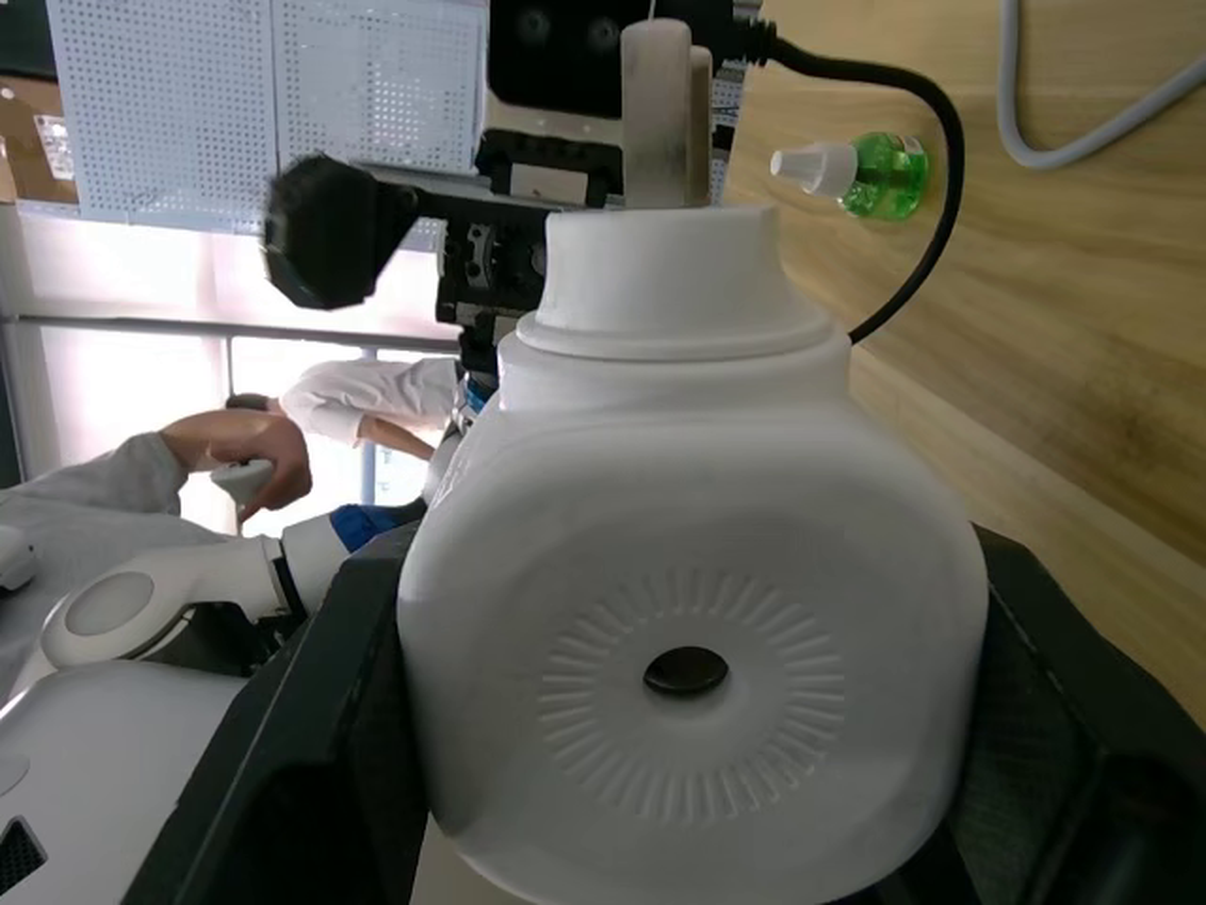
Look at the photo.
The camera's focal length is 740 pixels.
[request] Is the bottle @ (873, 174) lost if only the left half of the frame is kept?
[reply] Yes.
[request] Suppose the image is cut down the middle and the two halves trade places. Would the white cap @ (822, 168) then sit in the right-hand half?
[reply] No.
